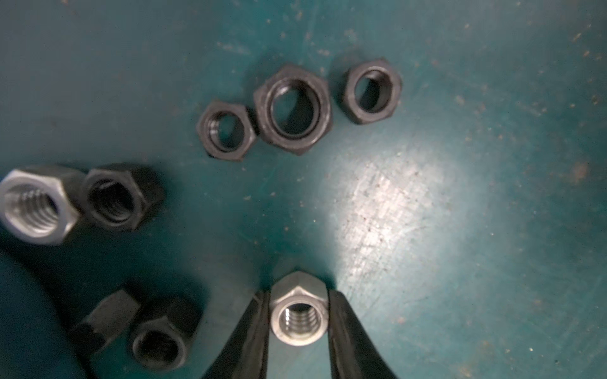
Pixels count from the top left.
Input: So how far away from us is the silver nut near (298, 320) in this picture in centimetres? Round it. Say it as you would aloud.
Output: Nine centimetres
Input: So how far away from us is pixel (55, 33) in this picture in centimetres? Round it. Say it as you would aloud.
Output: Seven centimetres
Input: If I'm looking through this camera, how far away is pixel (232, 183) in centimetres? Round it. Say it as you would aloud.
Output: Eight centimetres
Input: Which is the more distant of pixel (262, 336) and pixel (545, 281)?
Output: Pixel (545, 281)
